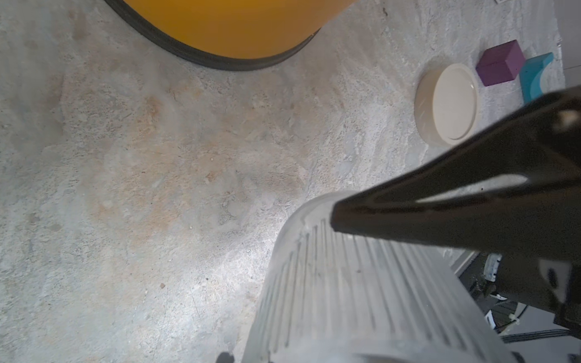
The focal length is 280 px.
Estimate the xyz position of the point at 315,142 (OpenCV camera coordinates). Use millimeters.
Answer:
(20, -31, 262)

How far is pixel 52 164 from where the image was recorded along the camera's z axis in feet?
0.51

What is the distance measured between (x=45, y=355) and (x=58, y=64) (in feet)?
0.57

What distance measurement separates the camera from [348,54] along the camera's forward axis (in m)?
0.28

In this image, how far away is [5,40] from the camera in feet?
0.46

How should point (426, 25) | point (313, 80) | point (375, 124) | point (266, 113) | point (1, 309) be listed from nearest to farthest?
point (1, 309)
point (266, 113)
point (313, 80)
point (375, 124)
point (426, 25)

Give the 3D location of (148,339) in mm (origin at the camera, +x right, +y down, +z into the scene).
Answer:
(-106, 110, 187)

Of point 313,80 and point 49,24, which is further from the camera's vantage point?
point 313,80

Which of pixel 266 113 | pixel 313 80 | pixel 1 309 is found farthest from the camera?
pixel 313 80

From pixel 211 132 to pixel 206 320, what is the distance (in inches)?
5.52

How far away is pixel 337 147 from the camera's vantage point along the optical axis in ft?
0.91

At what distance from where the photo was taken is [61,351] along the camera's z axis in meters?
0.16

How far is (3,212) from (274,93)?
20.1 cm

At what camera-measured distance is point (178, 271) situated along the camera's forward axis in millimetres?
198

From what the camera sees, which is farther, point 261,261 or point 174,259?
point 261,261

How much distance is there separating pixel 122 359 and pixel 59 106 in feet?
0.55

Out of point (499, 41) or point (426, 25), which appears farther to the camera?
point (499, 41)

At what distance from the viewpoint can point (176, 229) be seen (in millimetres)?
197

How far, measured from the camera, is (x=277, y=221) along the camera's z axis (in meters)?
0.24

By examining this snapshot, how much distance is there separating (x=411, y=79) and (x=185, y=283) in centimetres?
29.7

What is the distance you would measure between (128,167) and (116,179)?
11 millimetres

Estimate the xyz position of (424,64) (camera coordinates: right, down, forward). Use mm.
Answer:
(139, -116, 336)

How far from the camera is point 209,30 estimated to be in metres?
0.17
